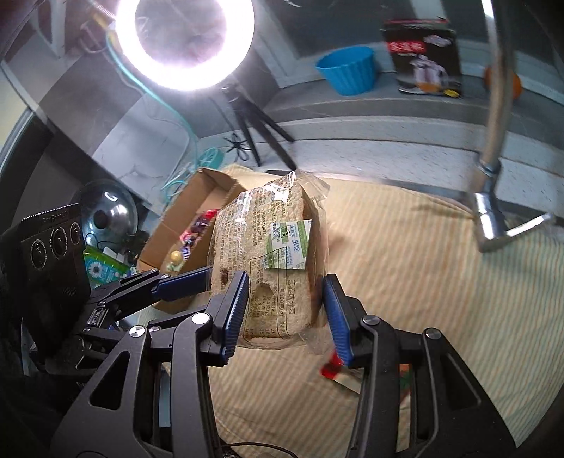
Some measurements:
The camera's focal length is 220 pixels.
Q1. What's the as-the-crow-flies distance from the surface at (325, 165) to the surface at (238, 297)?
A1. Somewhere around 34.6 cm.

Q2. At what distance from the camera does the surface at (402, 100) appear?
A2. That's 26.9 cm.

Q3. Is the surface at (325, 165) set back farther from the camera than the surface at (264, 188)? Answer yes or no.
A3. Yes.

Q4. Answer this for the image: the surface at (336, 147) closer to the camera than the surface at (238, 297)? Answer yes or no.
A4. No.

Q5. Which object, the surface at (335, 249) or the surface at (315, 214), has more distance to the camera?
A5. The surface at (335, 249) is the more distant one.

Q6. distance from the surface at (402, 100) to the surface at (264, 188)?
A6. About 29.3 cm, straight-line.

